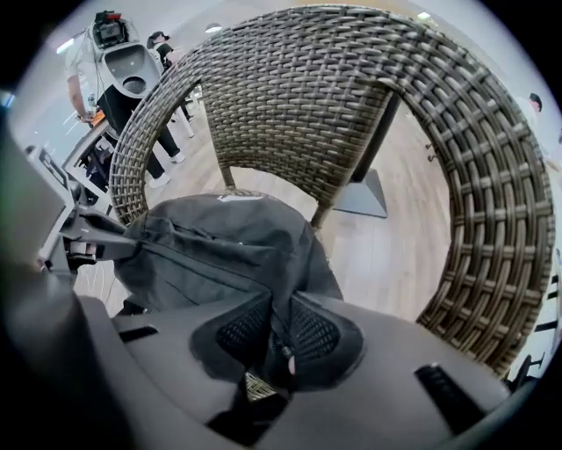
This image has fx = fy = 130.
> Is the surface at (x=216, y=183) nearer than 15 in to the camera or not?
No
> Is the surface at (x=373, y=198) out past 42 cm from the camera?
Yes
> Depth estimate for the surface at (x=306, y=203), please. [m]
0.77 m
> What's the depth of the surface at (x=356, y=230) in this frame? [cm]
70 cm
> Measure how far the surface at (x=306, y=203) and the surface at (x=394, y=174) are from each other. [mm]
867 mm
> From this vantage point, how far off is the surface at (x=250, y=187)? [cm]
85 cm
